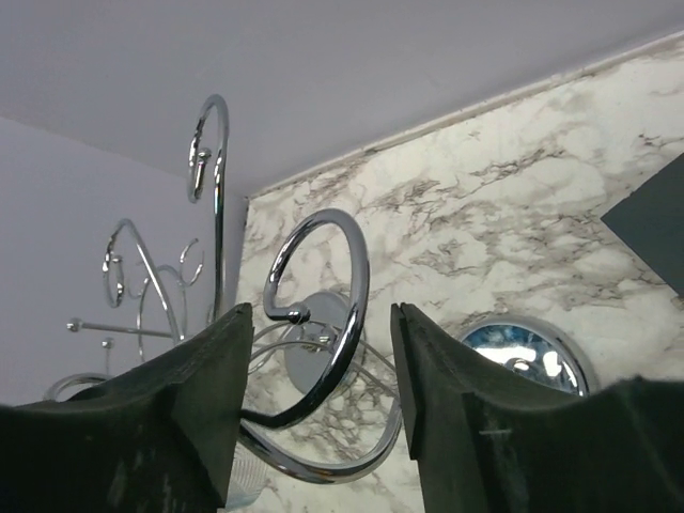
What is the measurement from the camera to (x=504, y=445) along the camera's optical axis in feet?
0.17

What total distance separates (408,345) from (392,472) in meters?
0.40

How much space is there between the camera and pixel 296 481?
1.868 feet

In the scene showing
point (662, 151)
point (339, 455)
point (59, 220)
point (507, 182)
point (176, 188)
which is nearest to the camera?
point (662, 151)

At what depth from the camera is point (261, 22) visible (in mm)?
414

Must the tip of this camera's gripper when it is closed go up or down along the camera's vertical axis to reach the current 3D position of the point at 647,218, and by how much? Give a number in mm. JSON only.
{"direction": "up", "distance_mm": 50}

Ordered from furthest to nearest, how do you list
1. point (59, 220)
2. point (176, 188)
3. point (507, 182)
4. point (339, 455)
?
point (176, 188) → point (59, 220) → point (339, 455) → point (507, 182)

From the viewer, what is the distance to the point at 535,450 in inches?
1.90

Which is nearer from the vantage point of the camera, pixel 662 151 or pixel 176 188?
pixel 662 151

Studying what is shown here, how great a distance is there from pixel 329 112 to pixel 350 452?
436mm

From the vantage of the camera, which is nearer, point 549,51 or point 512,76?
point 549,51

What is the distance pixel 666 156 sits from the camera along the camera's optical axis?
1.133ft

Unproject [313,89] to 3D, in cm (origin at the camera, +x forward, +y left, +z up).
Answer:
(51.1, 3.9, 20.9)

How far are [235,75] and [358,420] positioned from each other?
444mm

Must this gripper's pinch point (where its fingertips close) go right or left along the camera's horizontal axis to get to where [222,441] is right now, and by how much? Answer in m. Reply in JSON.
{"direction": "left", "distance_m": 0.025}

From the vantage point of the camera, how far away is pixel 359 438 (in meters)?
0.51

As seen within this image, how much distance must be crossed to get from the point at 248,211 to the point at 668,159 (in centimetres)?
66.7

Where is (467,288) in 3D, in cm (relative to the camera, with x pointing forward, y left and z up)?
(45.1, -13.2, -3.1)

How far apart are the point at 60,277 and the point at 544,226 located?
67.9 cm

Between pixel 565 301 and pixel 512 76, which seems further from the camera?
pixel 512 76

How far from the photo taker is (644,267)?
1.112 ft

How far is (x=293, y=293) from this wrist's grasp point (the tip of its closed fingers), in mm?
523

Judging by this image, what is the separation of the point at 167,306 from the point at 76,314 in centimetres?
13.6

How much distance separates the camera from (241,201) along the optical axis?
876 millimetres

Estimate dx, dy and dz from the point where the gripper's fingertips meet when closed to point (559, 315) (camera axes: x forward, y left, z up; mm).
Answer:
(229, -200, -32)

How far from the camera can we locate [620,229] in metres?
0.32

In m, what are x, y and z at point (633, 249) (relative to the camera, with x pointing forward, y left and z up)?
(0.310, -0.215, 0.008)
